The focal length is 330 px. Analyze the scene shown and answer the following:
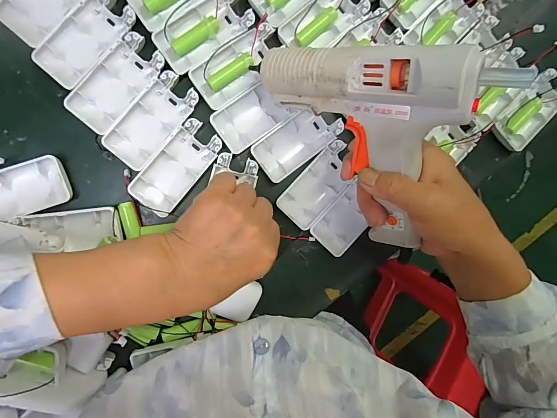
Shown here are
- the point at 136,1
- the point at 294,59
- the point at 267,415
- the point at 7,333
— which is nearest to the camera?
the point at 7,333

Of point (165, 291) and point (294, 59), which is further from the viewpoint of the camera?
point (294, 59)

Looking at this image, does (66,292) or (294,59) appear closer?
(66,292)

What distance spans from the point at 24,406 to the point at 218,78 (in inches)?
13.76

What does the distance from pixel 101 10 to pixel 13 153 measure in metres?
0.158

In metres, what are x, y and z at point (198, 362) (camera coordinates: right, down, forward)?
(-0.064, 0.122, 0.257)

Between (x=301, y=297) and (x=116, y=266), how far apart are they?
20.0 cm

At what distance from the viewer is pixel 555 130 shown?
1103 millimetres

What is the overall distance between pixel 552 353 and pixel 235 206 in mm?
283

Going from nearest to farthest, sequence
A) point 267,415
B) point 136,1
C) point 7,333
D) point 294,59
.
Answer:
point 7,333
point 267,415
point 294,59
point 136,1

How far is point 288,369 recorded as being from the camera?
0.260 meters

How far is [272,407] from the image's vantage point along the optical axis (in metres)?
0.247

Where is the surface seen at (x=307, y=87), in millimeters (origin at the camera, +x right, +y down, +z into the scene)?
(24, -100, 268)

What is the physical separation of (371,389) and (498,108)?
319 millimetres

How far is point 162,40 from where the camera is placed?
306mm

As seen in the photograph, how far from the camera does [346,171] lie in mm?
299

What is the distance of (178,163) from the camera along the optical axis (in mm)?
324

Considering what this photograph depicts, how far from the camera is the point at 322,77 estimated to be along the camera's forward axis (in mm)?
255

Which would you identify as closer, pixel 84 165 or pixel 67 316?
pixel 67 316

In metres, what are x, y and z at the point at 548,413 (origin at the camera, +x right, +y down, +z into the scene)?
(0.220, 0.166, 0.270)

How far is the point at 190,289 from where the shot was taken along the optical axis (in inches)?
9.15

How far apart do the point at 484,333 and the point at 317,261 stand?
0.163 m

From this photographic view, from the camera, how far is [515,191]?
1.196 meters
